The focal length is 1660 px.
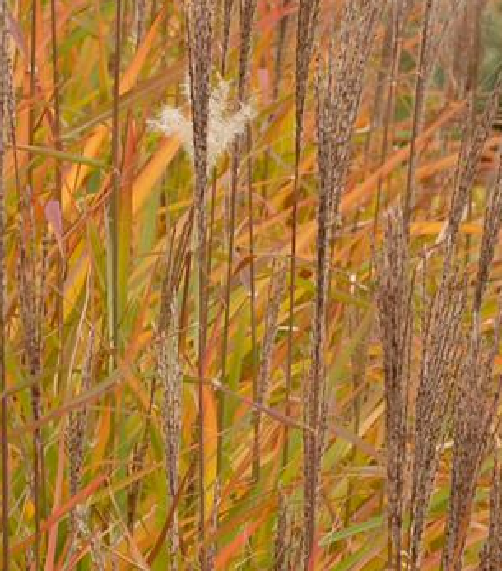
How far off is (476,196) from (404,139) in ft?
0.65

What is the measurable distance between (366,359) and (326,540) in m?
0.37

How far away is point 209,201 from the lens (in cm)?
169

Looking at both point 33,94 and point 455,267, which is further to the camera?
point 33,94

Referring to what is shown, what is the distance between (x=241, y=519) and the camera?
5.18 ft

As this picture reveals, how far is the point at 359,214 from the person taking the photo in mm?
2514

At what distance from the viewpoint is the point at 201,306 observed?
54.4 inches

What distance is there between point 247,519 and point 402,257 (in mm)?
566

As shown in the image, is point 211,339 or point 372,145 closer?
point 211,339

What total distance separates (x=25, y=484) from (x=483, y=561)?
1.60 ft

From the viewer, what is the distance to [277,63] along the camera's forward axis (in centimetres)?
228

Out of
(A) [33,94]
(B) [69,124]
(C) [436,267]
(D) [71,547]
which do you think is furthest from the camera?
(C) [436,267]

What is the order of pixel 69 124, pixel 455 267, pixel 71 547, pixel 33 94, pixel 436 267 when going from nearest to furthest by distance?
1. pixel 71 547
2. pixel 455 267
3. pixel 33 94
4. pixel 69 124
5. pixel 436 267

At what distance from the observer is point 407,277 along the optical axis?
1132 mm

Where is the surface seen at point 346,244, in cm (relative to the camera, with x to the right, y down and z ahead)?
(14, -6, 241)

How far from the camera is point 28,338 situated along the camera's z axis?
42.4 inches

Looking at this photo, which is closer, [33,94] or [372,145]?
[33,94]

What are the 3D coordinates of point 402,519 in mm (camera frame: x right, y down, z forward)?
(109, 167, 1196)

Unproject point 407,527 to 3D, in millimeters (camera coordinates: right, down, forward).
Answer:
(116, 179, 1238)

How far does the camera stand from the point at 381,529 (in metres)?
1.70

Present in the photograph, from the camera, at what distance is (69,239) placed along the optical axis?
193cm

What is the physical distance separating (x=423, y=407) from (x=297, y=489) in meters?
0.65

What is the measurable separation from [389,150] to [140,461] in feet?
3.47
